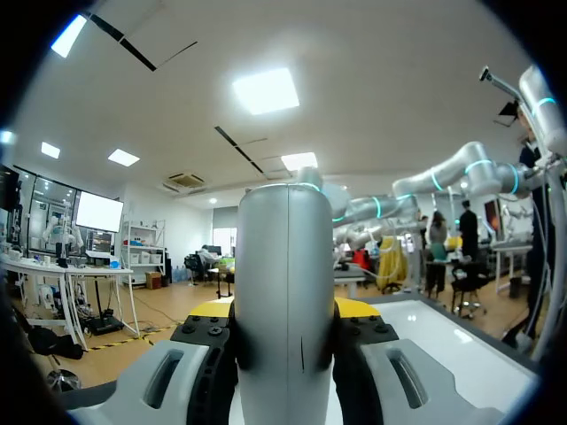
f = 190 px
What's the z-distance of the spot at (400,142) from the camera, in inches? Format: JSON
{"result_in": 100.8}

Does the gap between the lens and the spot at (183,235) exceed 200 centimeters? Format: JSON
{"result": true}

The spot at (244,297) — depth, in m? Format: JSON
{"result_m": 0.078}

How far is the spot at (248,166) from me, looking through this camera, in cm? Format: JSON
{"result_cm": 350.9}

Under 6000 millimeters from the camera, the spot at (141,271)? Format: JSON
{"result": true}

